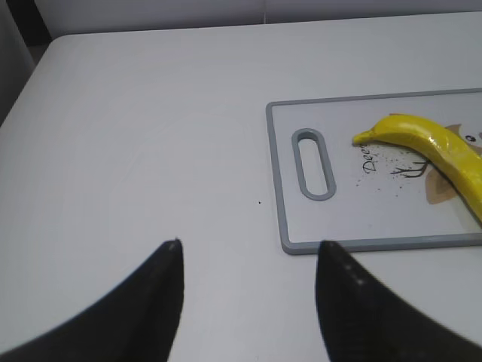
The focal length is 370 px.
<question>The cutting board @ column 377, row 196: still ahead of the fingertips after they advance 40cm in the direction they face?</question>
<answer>No</answer>
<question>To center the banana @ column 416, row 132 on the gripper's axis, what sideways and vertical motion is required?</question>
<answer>Right by 19.1cm, down by 3.5cm</answer>
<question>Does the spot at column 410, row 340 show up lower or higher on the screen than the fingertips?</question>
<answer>Lower</answer>
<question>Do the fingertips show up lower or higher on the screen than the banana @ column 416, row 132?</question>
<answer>Lower</answer>
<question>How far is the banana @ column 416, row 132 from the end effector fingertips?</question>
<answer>36.5cm</answer>
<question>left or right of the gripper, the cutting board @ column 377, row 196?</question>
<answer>Right</answer>
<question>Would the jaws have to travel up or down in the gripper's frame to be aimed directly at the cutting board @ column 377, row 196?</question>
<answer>Down</answer>
